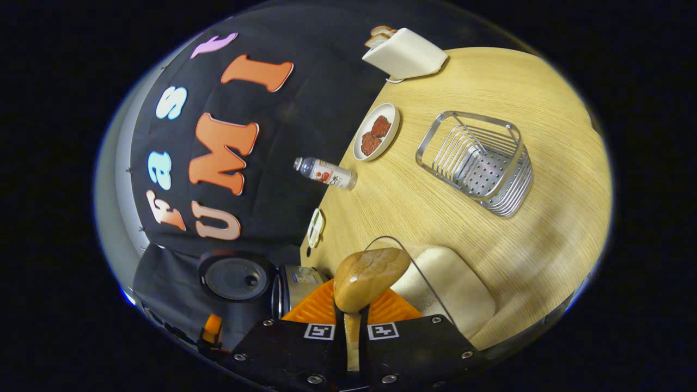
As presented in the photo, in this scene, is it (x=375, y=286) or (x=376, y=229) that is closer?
(x=375, y=286)

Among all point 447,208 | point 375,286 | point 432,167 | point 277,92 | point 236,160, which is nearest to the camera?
point 375,286

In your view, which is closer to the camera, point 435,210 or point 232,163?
point 435,210

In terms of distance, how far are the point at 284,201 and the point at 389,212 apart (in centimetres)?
57.8

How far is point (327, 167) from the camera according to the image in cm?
47.5

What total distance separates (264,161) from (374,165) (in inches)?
18.30

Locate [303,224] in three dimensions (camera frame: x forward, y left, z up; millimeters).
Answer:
(884, 242, -150)

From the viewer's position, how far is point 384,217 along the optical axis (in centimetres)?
34.9

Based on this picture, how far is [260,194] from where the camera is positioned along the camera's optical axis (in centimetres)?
72.0

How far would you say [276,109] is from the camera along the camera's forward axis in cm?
53.4

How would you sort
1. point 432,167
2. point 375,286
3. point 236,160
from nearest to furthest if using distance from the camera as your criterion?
point 375,286, point 432,167, point 236,160

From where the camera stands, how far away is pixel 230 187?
2.148 ft

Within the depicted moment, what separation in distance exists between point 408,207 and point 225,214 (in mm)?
849

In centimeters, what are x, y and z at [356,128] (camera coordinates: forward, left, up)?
(65.7, -2.9, 32.9)

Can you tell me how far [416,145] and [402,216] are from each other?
0.534ft

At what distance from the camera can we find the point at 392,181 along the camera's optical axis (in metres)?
0.363

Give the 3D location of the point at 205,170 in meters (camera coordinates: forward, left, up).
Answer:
(0.568, 0.644, 0.148)

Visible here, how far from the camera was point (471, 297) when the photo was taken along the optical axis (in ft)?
0.418

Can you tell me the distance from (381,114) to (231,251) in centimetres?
61.1

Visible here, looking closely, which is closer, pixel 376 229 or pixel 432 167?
pixel 432 167

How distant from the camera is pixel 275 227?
0.845 meters

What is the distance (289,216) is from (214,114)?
0.654 m

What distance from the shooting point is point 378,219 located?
0.365m
